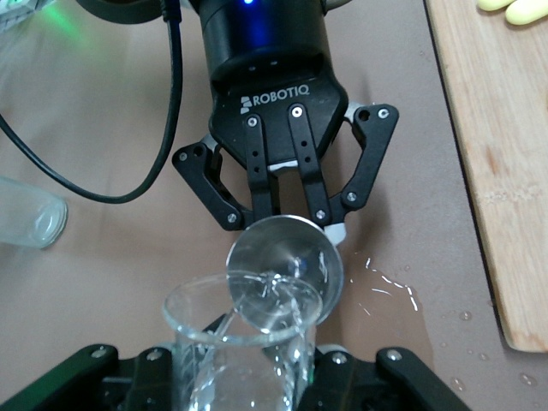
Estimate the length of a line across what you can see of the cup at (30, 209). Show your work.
Real size ≈ 7.2 cm
Edges: (23, 245), (35, 186)
Apparent size = √((35 - 23)² + (245 - 186)²) = 60 px
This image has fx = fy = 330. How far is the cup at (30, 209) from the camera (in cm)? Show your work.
Depth = focal length · real size / apparent size = 330 · 7.2 / 60 = 39.6 cm
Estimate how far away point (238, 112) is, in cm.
20.4
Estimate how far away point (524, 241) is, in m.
0.20
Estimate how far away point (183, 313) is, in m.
0.16
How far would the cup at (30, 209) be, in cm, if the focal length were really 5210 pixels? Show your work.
Depth = focal length · real size / apparent size = 5210 · 7.2 / 60 = 625.2 cm
